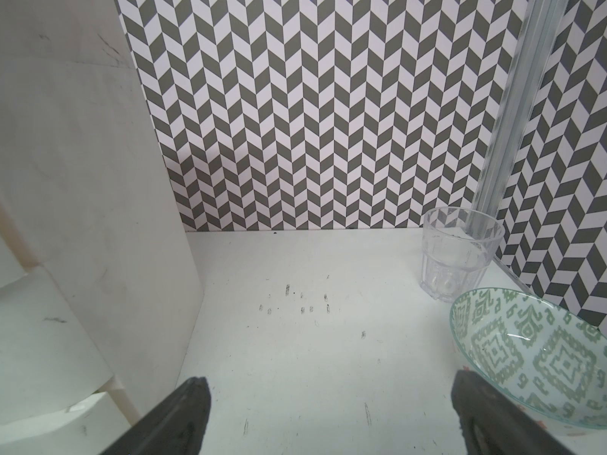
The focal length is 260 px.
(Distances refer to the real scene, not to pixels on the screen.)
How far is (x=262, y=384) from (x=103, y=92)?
9.36 inches

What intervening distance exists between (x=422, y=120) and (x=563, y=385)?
0.36 meters

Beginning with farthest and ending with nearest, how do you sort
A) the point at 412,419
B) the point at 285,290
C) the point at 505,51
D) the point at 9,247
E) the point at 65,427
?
the point at 505,51 → the point at 285,290 → the point at 412,419 → the point at 65,427 → the point at 9,247

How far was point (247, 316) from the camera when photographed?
0.966 ft

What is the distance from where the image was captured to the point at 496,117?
16.43 inches

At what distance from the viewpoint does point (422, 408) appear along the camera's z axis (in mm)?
205

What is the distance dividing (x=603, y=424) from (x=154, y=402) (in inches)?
11.08

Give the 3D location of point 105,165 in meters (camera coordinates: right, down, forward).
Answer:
(-0.121, -0.035, 0.158)

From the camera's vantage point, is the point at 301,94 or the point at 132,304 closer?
the point at 132,304

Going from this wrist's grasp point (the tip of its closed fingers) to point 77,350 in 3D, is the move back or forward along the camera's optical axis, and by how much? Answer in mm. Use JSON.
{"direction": "forward", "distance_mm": 34}

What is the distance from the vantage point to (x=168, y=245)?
0.773ft

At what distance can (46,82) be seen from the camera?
4.88 inches

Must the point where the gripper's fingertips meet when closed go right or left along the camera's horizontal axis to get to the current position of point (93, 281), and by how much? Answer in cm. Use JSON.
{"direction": "left", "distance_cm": 11.9}

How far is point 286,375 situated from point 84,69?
9.99 inches

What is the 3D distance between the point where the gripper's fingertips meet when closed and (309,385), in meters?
0.15

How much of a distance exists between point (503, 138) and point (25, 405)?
586 mm

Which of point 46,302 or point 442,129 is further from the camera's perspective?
point 442,129

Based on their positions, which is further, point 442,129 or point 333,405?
point 442,129

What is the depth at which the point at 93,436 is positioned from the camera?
14.0 centimetres

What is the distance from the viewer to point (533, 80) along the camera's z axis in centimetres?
37.0

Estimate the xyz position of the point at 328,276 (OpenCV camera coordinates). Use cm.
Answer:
(3.7, 6.5, 36.0)

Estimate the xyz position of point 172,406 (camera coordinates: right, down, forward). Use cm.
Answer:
(-3.8, 4.8, 7.2)

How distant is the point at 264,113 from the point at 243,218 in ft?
0.59

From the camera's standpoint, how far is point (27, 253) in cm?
10.5

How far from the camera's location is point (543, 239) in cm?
35.8

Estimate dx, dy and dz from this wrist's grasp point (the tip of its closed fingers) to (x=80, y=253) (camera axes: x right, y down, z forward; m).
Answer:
(-0.120, -0.041, 0.038)

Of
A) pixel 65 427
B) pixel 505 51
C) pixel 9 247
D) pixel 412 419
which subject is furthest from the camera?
pixel 505 51
